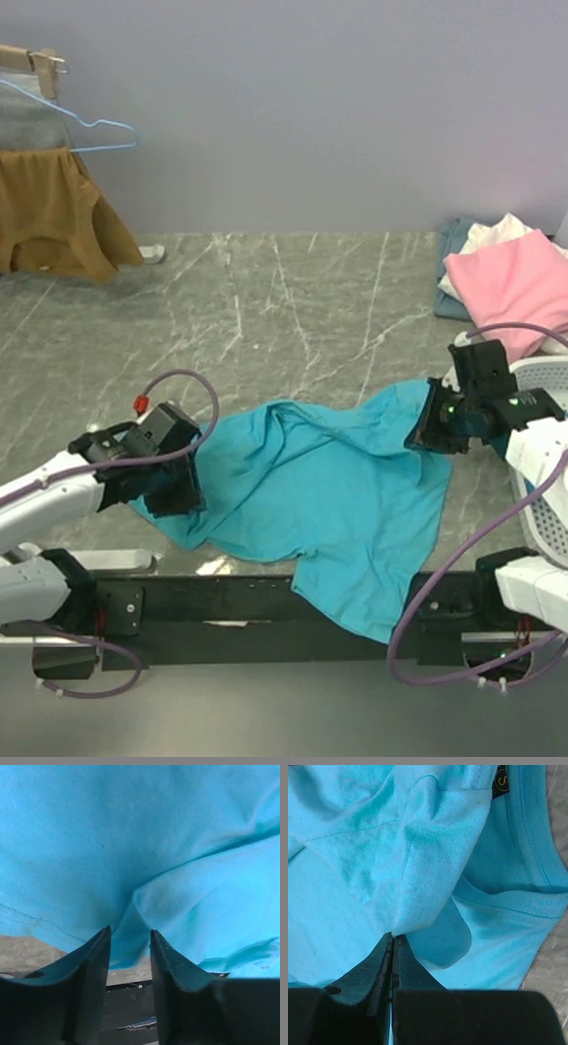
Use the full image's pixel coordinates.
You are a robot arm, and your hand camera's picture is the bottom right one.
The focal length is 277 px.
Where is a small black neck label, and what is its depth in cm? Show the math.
Position in the image: (502, 781)
Edges: (500, 765), (500, 795)
Apparent span = 795 - 765 = 30 px
Physical span ~ 1.8 cm
Distance = focal length * physical span / apparent span = 277 * 1.8 / 30 = 16.6 cm
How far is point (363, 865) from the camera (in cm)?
21.2
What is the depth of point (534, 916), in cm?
19.5
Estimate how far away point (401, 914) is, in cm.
13.2
